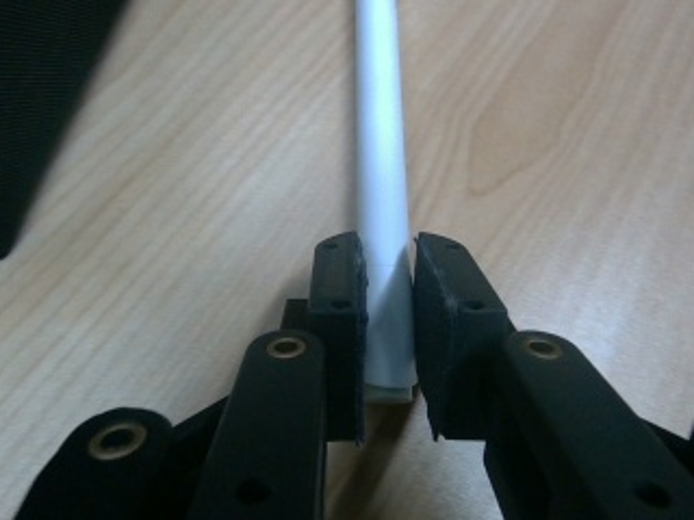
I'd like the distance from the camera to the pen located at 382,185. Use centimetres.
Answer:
Close to 10.4 cm.
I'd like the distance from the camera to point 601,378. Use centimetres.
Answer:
Close to 6.5 cm.
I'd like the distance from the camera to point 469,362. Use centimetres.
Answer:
Close to 7.6 cm.
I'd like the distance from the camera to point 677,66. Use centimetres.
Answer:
Close to 15.3 cm.
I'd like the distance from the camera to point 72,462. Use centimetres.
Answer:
Close to 5.4 cm.
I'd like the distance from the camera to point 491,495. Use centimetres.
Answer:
Close to 9.8 cm.
